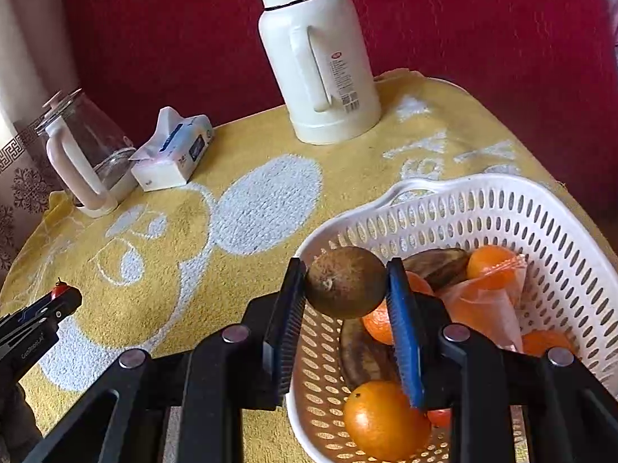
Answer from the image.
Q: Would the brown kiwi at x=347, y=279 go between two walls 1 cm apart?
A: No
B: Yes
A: A
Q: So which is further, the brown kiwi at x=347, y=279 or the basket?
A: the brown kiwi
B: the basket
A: B
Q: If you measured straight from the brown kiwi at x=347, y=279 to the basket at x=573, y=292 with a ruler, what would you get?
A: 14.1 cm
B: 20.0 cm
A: A
